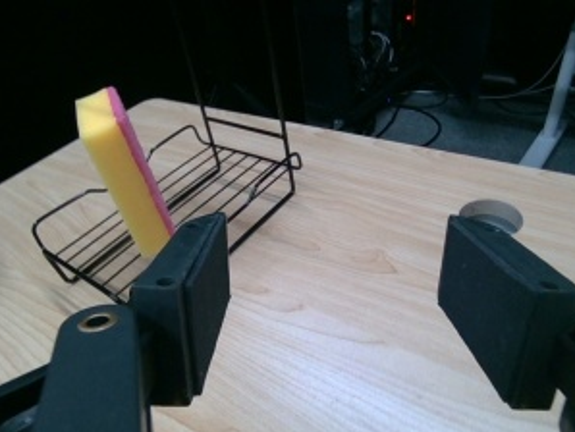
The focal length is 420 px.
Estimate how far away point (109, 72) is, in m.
1.004
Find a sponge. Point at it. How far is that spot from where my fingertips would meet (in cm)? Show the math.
Where the fingertips would meet: pixel (333, 255), depth ≈ 11.2 cm
Sponge: pixel (109, 139), depth ≈ 26.3 cm
Forward = object depth - fingertip depth = 26.3 - 11.2 = 15.1 cm
Right of the fingertips ≈ -12.9 cm
Down from the fingertips ≈ -6.4 cm
Total distance = √(forward² + right² + down²) = √(15.1² + (-12.9)² + (-6.4)²) = 20.9 cm
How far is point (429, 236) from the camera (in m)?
0.346
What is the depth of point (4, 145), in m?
0.836
